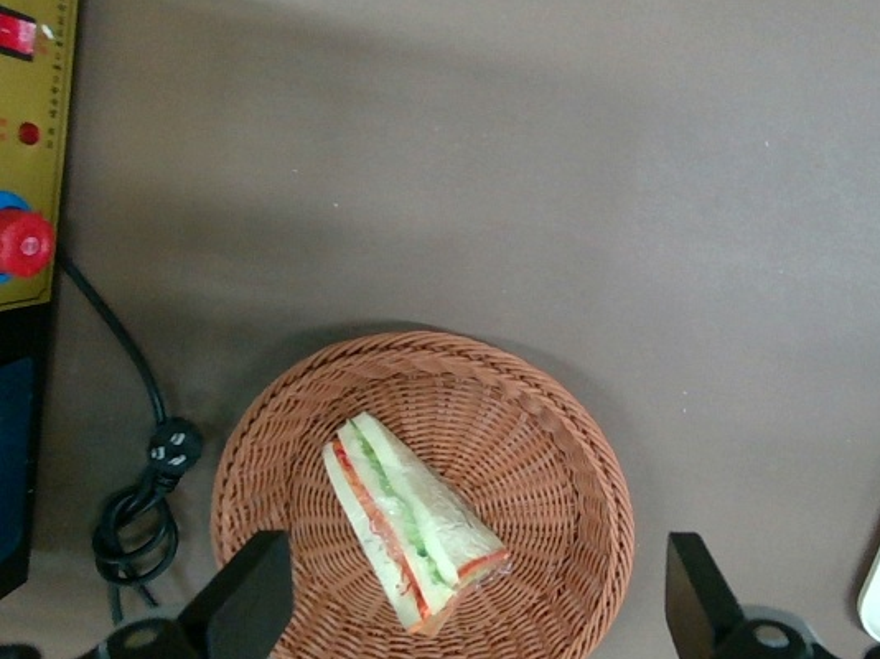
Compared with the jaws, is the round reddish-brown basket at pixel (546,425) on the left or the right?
Right.
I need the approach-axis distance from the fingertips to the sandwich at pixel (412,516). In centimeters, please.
Something like 22.0 centimeters.
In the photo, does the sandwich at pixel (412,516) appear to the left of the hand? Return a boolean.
True
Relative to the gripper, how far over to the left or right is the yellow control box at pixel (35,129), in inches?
Something like 11.7 inches to the left.
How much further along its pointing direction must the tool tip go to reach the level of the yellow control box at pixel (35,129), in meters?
0.264 meters from the fingertips.
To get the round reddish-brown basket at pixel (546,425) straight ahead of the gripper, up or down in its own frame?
The gripper should go down.
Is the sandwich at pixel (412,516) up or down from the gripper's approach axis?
Go down.
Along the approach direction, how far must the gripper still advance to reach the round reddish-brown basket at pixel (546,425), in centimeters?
Roughly 29.4 centimeters.
